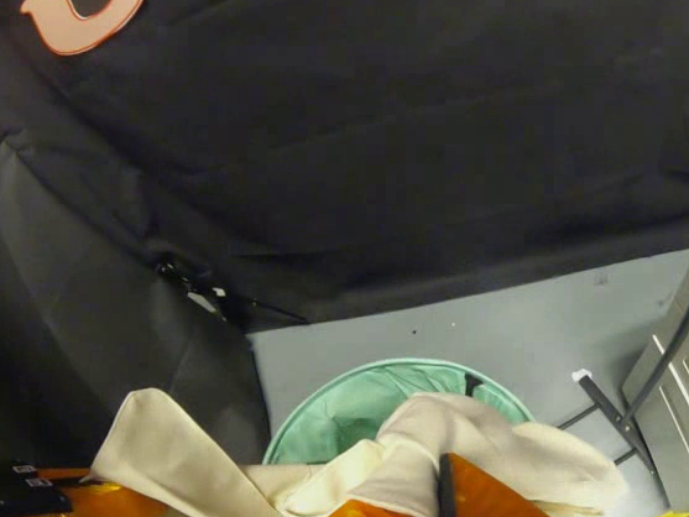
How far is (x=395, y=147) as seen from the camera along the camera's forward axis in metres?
0.77

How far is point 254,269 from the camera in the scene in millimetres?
1061

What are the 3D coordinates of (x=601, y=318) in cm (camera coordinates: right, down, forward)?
(73.0, 19.1, 94.5)

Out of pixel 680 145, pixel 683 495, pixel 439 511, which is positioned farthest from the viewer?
pixel 680 145

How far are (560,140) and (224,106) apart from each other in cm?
69.5

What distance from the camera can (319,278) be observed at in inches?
43.00

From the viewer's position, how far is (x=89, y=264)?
89.9 cm

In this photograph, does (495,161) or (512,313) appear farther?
(512,313)

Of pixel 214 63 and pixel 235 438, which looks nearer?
pixel 214 63

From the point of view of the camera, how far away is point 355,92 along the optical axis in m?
0.68

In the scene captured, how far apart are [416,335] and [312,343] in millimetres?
316

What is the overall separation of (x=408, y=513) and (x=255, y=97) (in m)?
0.75

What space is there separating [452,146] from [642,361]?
2.151 feet

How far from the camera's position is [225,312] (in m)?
1.21

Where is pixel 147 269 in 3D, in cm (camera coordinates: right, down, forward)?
(-56.9, 2.4, 103.4)

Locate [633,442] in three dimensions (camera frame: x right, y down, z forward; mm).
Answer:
(685, 514, 672)

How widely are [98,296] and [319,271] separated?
620 mm

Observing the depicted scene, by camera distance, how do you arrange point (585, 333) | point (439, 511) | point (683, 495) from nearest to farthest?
point (439, 511) < point (683, 495) < point (585, 333)

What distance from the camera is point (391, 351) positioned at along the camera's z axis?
107.6cm

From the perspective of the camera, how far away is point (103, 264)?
0.92 m

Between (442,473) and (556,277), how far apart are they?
1.15 metres

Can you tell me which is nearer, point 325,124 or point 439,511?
point 439,511

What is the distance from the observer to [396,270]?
1.06m
